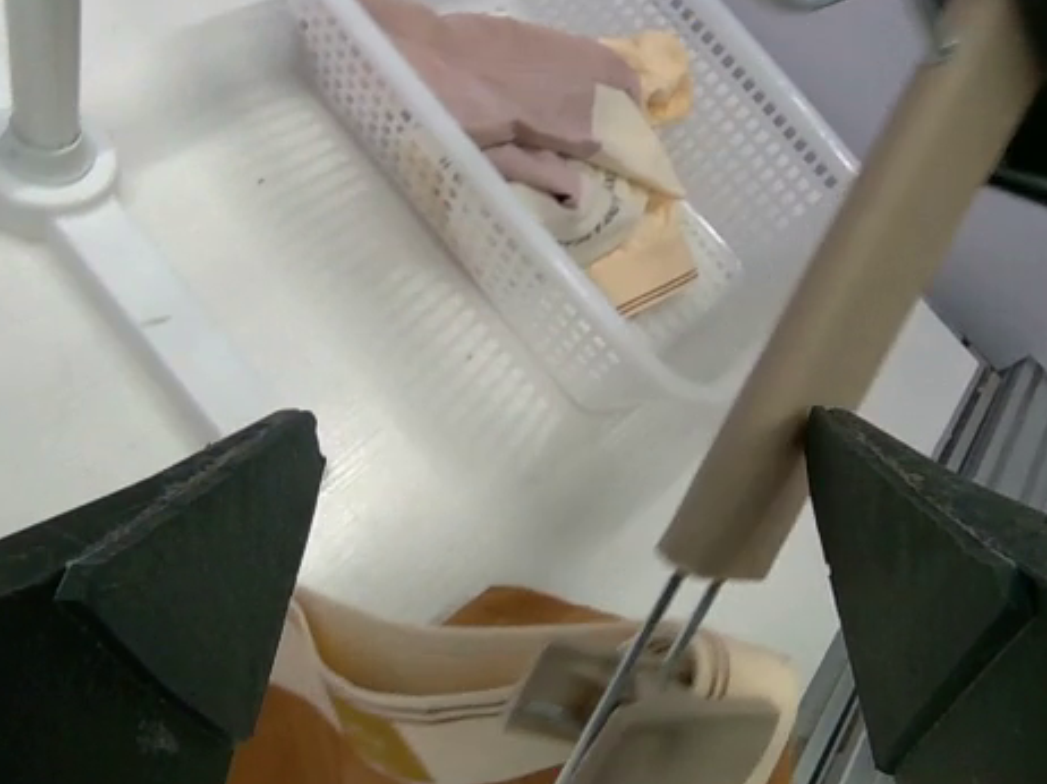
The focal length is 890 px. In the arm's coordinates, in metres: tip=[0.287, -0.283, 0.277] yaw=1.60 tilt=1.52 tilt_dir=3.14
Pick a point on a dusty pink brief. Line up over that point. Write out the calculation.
Dusty pink brief: at (506, 71)
Going straight down, the gripper lands at: (245, 726)
Offset right in the picture ≈ 0.067 m
Offset up in the picture ≈ 0.373 m
Picture right, in the arm's axes = (cos(yaw), sin(yaw)) = (cos(1.60), sin(1.60)) = (-0.029, 1.000)
Picture up, in the arm's axes = (-sin(yaw), cos(yaw)) = (-1.000, -0.029)
Move = offset right × picture right + offset up × picture up = 0.067 × (-0.029, 1.000) + 0.373 × (-1.000, -0.029) = (-0.375, 0.056) m
Target = tip + move = (0.287, -0.283) + (-0.375, 0.056) = (-0.088, -0.227) m
Length of the move = √((-0.375)² + 0.056²) = 0.379 m
Already lined up (within 0.02 m)? 0.379 ≥ 0.02, so no
